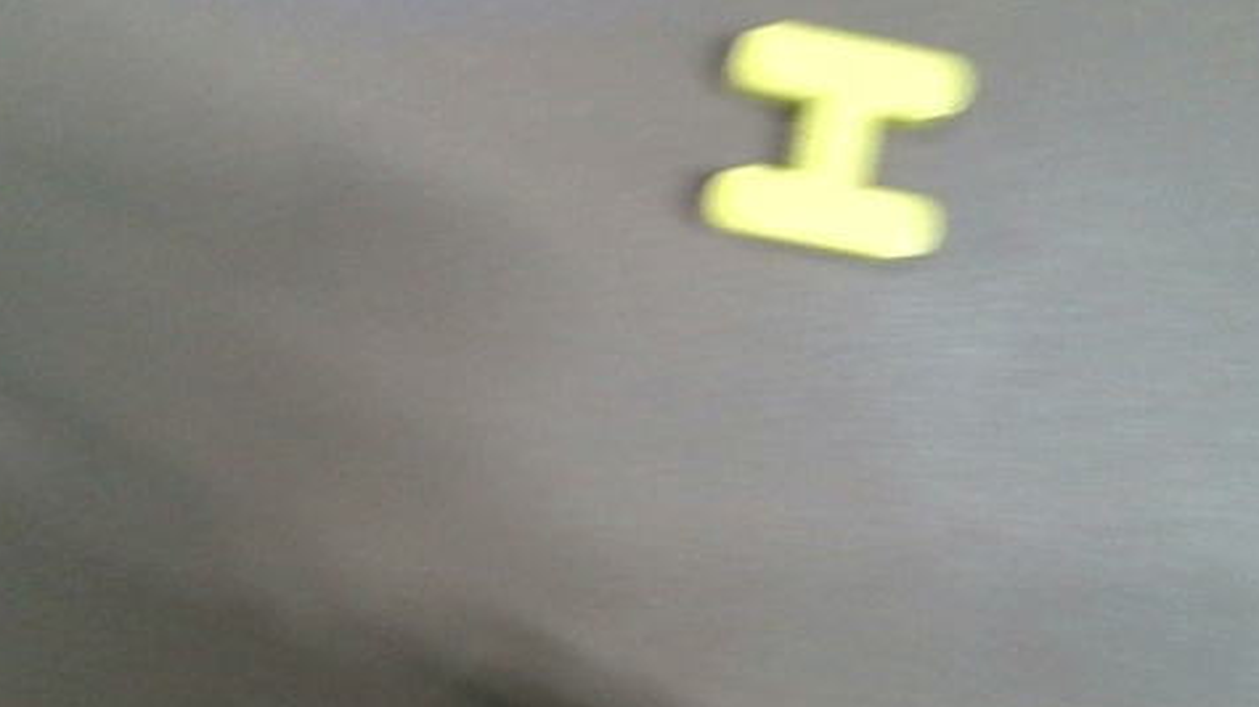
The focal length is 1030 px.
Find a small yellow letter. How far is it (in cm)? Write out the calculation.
Location: (849, 83)
Opposite edges: (816, 248), (858, 35)
Size in pixels = sqrt((858 - 816)^2 + (248 - 35)^2) = 217 px
Real size ≈ 3.1 cm
Depth = focal length * real size / size in pixels = 1030 * 3.1 / 217 = 14.7 cm
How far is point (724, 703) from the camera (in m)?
0.168
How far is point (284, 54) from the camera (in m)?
0.155
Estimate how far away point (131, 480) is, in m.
0.162
